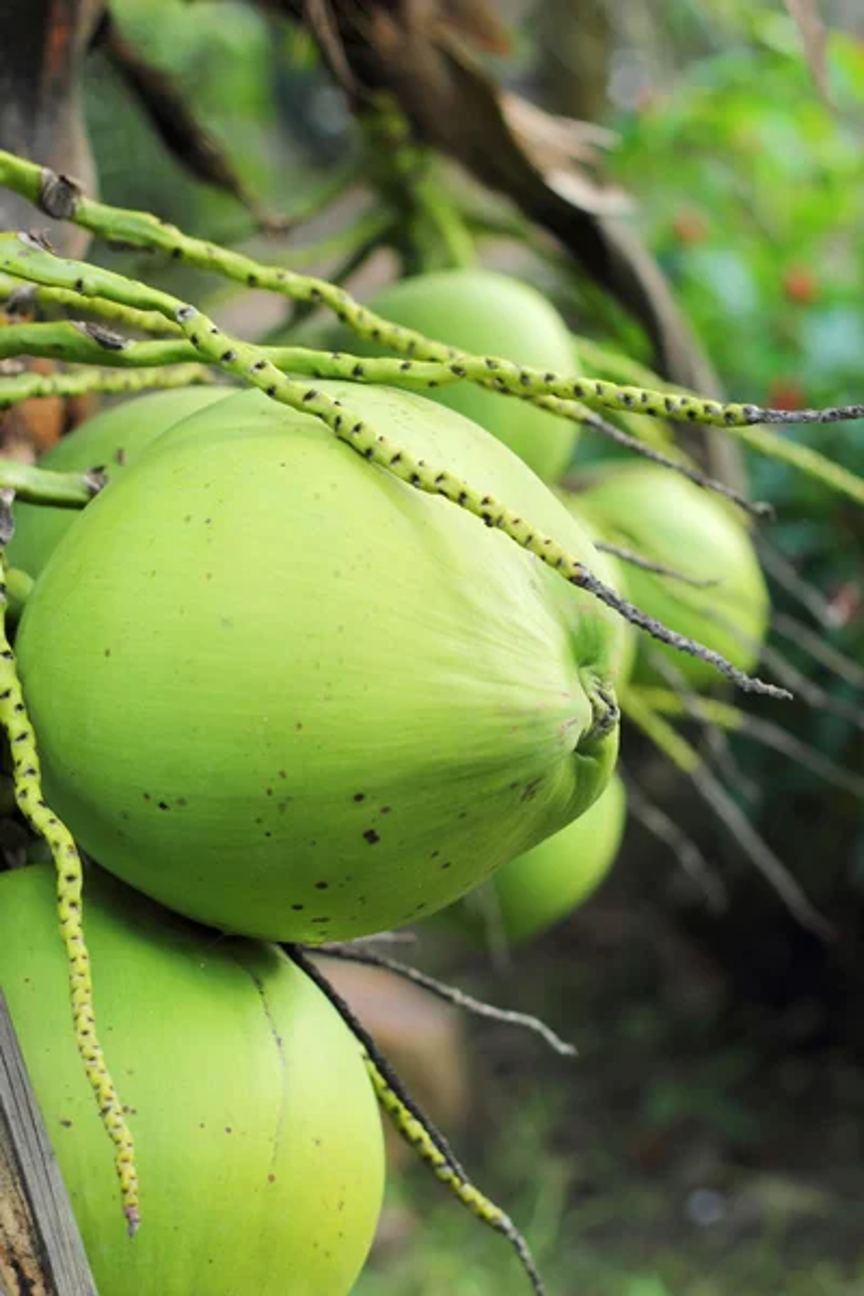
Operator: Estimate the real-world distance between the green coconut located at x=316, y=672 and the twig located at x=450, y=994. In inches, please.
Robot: 9.0
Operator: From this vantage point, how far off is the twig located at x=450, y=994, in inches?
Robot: 38.5
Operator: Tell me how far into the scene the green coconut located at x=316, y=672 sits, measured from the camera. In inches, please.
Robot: 31.3
